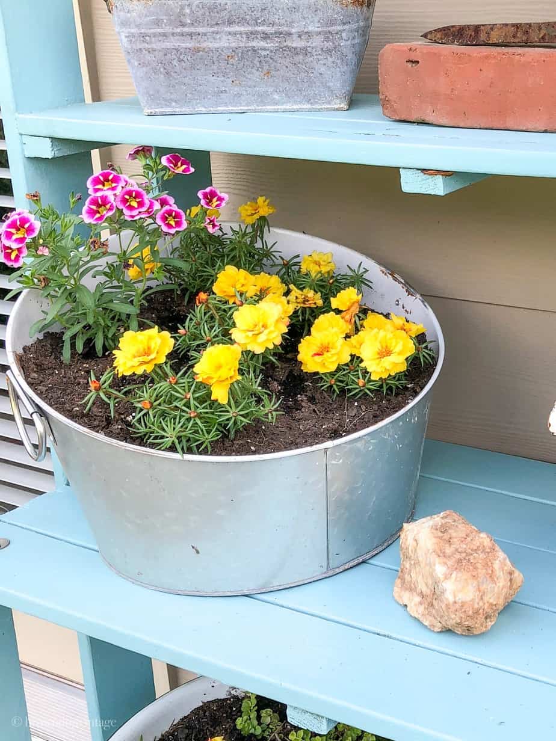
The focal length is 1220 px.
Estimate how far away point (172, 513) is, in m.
1.04
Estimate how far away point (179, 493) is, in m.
1.03
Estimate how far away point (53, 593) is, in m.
1.12
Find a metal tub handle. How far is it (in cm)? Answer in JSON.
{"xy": [20, 423], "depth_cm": 113.5}
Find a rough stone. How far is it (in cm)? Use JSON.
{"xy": [453, 575], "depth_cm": 101.2}
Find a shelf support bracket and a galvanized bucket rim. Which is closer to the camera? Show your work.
Shelf support bracket: pixel (56, 147), depth ≈ 116.4 cm
Galvanized bucket rim: pixel (234, 459), depth ≈ 101.1 cm
Compare the depths: 101.1 < 116.4
Closer to the camera: galvanized bucket rim
